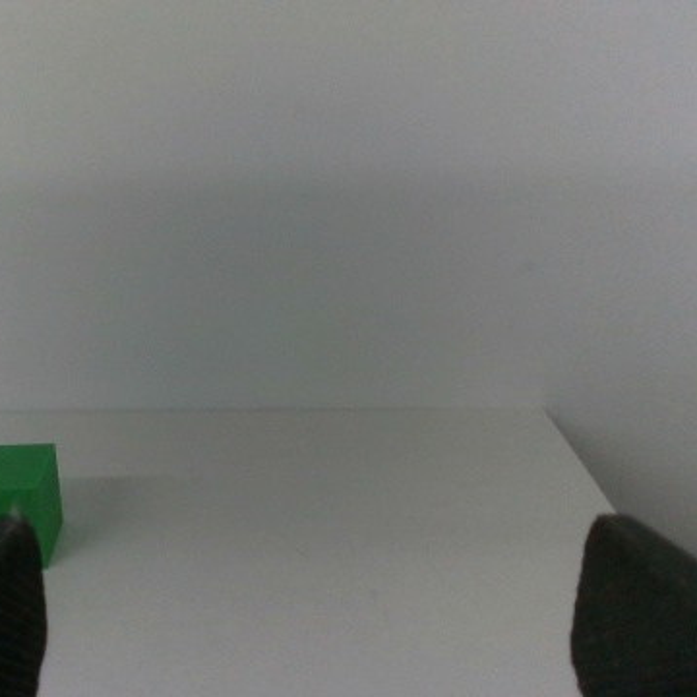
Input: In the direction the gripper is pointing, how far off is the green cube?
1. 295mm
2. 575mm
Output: 1
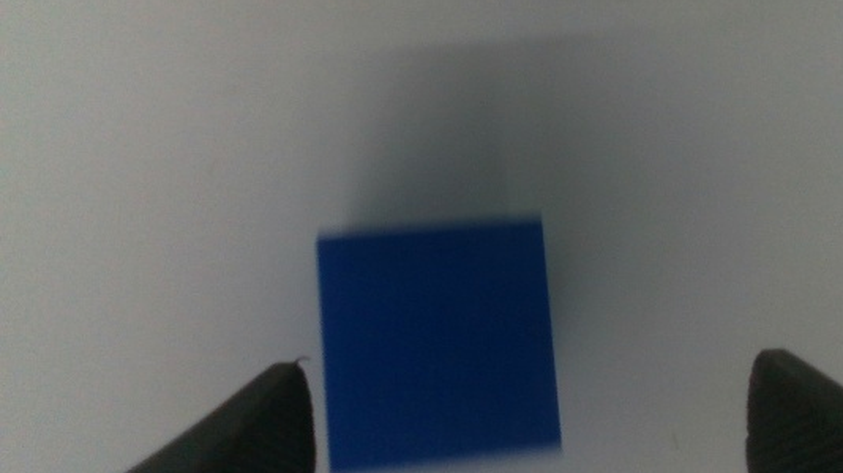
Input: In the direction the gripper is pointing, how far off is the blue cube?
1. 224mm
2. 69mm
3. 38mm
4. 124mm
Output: 3
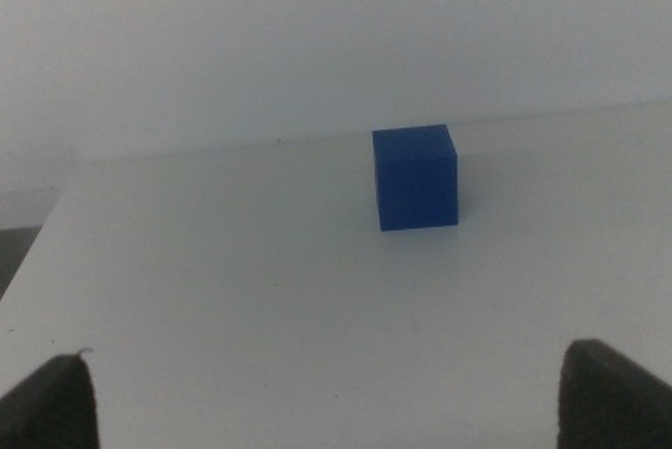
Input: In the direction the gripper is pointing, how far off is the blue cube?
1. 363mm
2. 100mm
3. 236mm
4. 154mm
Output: 1
